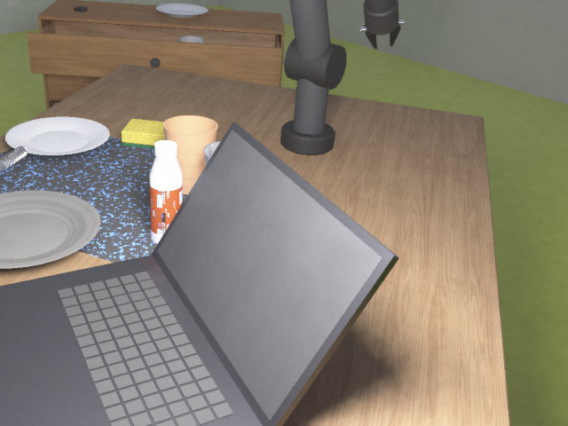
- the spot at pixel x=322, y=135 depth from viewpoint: 4 feet
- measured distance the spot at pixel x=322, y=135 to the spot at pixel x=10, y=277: 2 feet
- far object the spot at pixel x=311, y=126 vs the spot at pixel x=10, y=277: the spot at pixel x=311, y=126
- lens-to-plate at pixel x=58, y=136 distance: 4 feet
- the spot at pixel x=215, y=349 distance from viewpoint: 2 feet
